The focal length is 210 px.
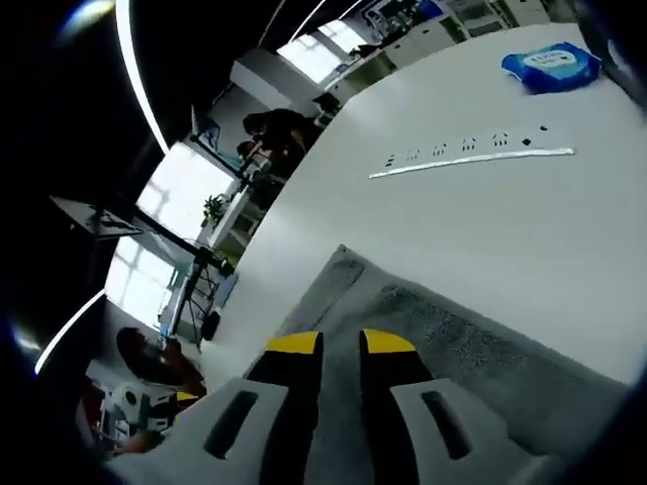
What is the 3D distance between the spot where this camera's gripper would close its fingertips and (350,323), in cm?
7.3

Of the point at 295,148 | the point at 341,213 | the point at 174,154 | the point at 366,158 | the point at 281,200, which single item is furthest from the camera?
the point at 174,154

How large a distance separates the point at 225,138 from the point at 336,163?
13.508ft

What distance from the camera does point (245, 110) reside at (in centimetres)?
358.2

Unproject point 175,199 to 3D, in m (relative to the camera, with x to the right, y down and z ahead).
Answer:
(-3.031, -0.675, 3.172)

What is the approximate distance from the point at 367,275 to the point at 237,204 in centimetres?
189.5

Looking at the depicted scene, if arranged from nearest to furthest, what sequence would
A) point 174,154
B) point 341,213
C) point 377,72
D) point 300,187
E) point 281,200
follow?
point 341,213 → point 300,187 → point 281,200 → point 377,72 → point 174,154

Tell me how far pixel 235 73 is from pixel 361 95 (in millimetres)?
4022

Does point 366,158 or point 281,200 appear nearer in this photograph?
point 366,158

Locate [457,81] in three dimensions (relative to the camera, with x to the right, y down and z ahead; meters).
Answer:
(0.238, -0.299, 0.281)

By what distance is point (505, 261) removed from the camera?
0.384 feet

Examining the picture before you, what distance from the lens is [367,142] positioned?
404mm

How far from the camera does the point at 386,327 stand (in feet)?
0.533

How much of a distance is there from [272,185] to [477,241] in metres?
2.062

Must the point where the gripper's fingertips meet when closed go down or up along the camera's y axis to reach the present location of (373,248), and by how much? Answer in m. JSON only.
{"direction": "up", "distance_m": 0.041}

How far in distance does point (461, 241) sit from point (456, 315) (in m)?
0.063

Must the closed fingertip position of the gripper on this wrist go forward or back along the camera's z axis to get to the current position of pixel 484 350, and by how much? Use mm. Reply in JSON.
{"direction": "back", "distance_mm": 33}

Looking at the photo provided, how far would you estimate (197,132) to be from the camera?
1.395 meters

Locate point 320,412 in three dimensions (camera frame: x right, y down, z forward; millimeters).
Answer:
(-13, 165, 146)

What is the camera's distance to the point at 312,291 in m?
0.267

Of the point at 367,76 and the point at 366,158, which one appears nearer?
the point at 366,158

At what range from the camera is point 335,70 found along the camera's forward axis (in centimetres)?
373.2

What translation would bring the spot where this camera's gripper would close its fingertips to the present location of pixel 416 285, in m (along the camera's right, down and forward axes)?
(0.057, -0.013, 0.039)

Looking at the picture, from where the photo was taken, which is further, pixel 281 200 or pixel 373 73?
pixel 373 73

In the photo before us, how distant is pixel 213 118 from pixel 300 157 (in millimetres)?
3031

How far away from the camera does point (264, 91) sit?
325.7 centimetres

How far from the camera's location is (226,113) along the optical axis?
343.4 centimetres
